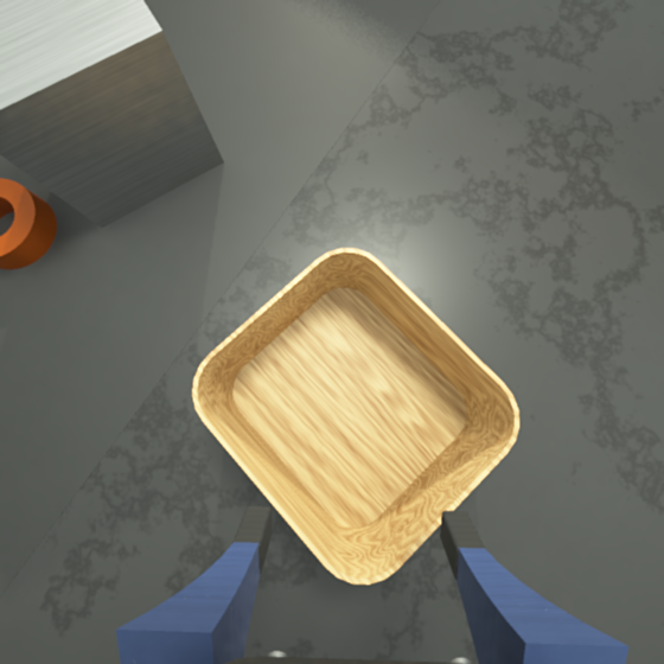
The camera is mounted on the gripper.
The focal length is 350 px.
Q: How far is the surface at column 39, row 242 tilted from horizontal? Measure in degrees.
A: 90
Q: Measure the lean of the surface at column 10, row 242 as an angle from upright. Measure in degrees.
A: 89
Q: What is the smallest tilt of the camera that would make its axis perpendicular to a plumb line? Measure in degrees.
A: 80
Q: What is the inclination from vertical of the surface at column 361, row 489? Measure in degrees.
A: 90
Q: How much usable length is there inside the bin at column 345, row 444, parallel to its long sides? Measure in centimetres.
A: 13
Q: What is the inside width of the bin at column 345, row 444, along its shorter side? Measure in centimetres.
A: 11
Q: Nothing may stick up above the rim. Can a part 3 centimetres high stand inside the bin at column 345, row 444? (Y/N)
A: Y.
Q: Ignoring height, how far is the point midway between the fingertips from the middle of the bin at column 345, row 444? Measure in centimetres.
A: 4
